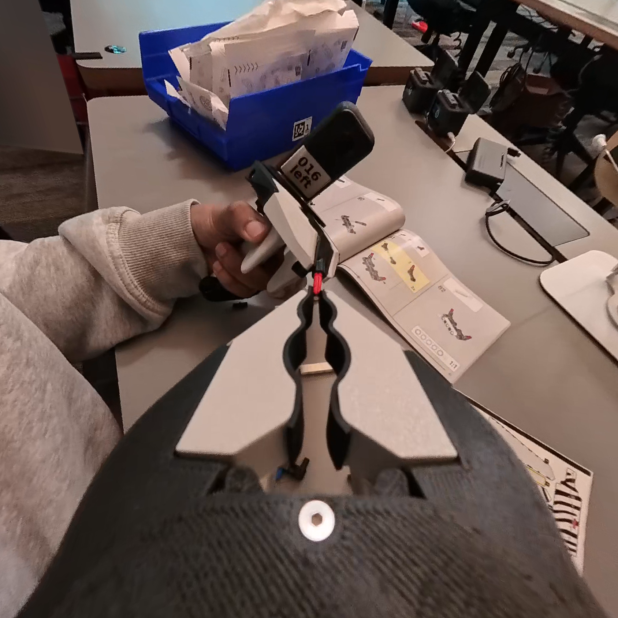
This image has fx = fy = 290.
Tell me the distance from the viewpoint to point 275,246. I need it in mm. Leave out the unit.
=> 194
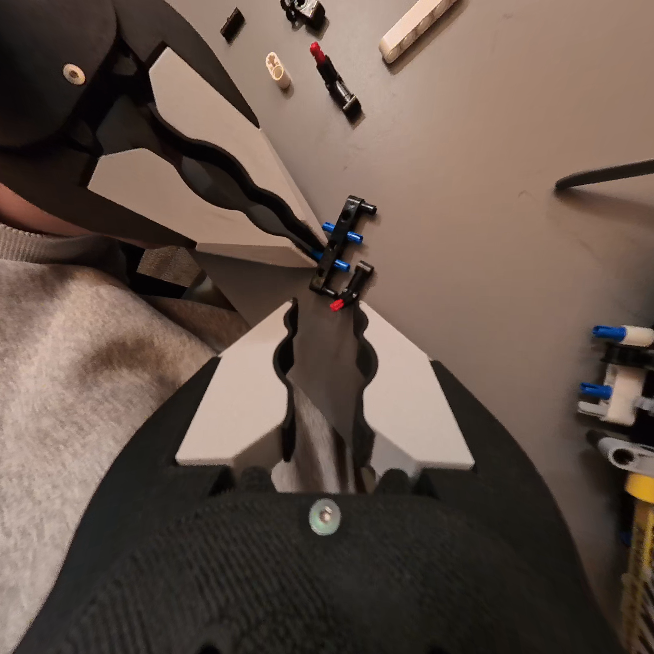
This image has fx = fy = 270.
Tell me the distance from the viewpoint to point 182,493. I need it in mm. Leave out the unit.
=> 57
